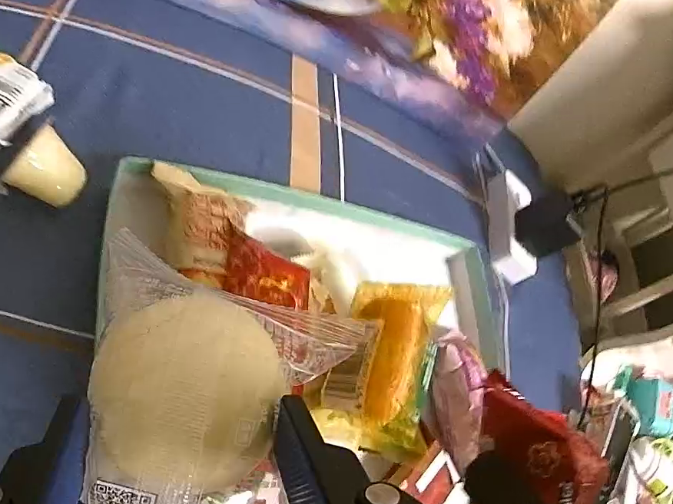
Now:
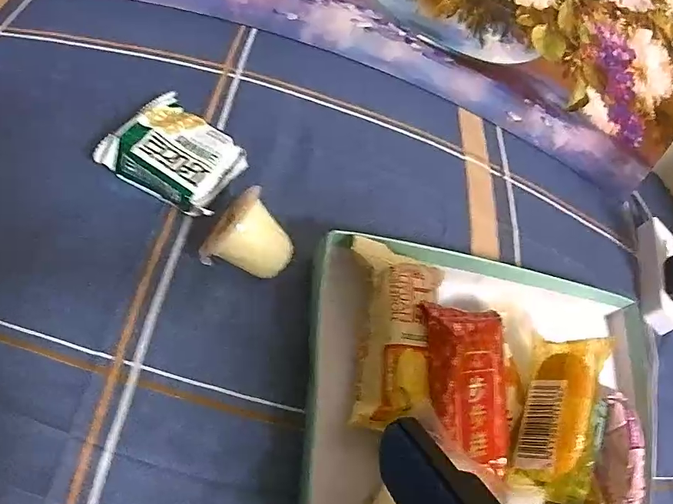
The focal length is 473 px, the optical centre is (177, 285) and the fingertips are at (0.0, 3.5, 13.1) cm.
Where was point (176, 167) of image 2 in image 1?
out of view
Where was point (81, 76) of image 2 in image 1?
out of view
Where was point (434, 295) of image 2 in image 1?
[239, 224]
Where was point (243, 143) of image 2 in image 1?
[53, 80]
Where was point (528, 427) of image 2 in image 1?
[340, 365]
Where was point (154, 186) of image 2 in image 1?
out of view
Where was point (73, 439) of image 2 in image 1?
out of view
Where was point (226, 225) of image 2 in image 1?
[21, 155]
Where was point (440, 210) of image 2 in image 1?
[259, 148]
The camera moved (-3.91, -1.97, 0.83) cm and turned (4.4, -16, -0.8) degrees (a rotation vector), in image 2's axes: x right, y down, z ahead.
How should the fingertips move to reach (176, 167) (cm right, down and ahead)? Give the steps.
Match in image 1: out of view, so can't triangulate
Depth by eye ≈ 25.2 cm
Right of the camera = (x − centre x) × depth ÷ focal length = (176 − 177) × 25.2 ÷ 473 = -0.1 cm
Down from the camera = (y − centre y) × depth ÷ focal length = (167 − 285) × 25.2 ÷ 473 = -6.3 cm
From the fingertips = (right, down, depth) − fingertips = (-0.1, -6.3, 25.2) − (0.0, 3.5, 13.1) = (-0.1, -9.8, 12.1) cm
Would the fingertips close on that exact spot? no
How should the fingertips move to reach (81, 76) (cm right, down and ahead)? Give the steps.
Match in image 1: out of view, so can't triangulate
Depth by eye ≈ 31.3 cm
Right of the camera ≈ -6.9 cm
Down from the camera ≈ -15.2 cm
From the fingertips = (right, down, depth) − fingertips = (-6.9, -15.2, 31.3) − (0.0, 3.5, 13.1) = (-6.9, -18.7, 18.2) cm
Would the fingertips close on that exact spot? no
